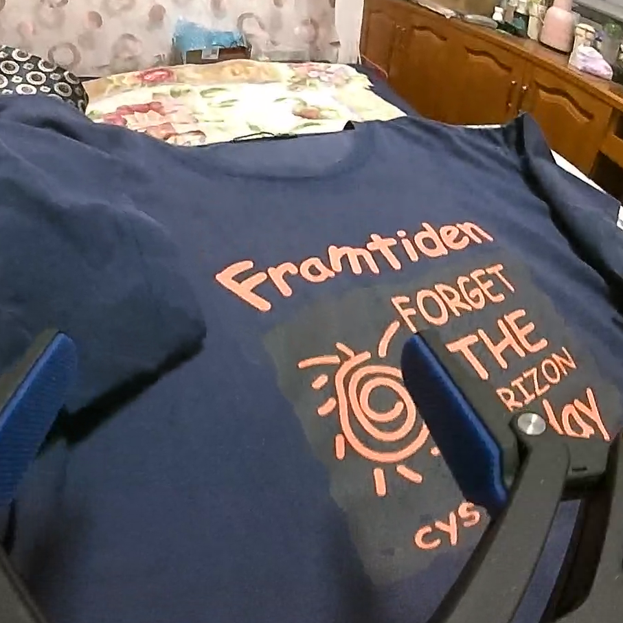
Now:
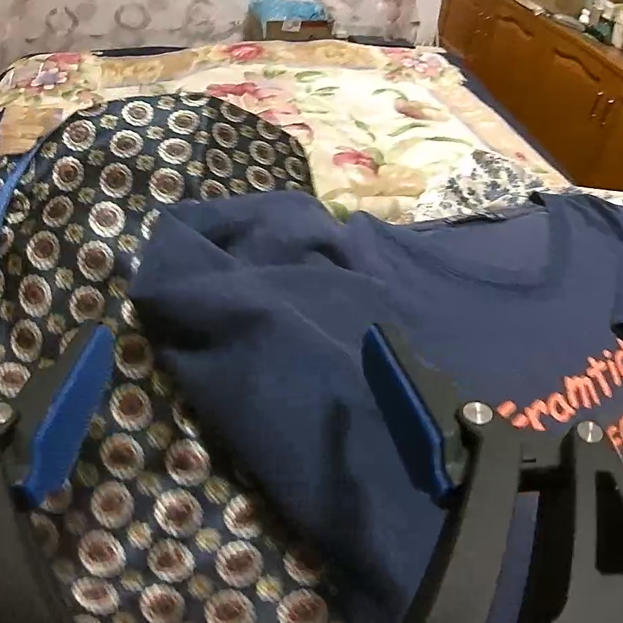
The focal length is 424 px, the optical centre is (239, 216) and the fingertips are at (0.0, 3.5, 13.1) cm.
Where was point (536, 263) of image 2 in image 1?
[326, 163]
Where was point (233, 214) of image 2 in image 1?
out of view
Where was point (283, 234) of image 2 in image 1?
[20, 113]
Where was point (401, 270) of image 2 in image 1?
[170, 173]
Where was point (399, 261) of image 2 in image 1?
[170, 167]
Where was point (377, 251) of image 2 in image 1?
[147, 159]
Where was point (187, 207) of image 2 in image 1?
out of view
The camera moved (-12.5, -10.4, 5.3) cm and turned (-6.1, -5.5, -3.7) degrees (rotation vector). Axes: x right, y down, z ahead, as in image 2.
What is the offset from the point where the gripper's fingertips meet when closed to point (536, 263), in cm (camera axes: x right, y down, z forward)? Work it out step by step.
In image 1: (326, 163)
Lens distortion: too large to triangulate
Depth by eye: about 25.9 cm
Right of the camera: about 22.2 cm
Down from the camera: about 3.5 cm
Offset = (right, down, depth) - fingertips = (22.2, 3.5, 25.9) - (0.0, 3.5, 13.1) = (22.2, 0.0, 12.8) cm
Between the fingers? no
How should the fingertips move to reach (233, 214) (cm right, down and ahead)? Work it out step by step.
In image 1: out of view, so can't triangulate
Depth by eye: about 17.4 cm
Right of the camera = (x - centre x) * depth / focal length = (233 - 239) * 17.4 / 424 = -0.2 cm
Down from the camera = (y - centre y) * depth / focal length = (214 - 216) * 17.4 / 424 = -0.1 cm
Offset = (right, down, depth) - fingertips = (-0.2, -0.1, 17.4) - (0.0, 3.5, 13.1) = (-0.2, -3.6, 4.3) cm
Between the fingers? no
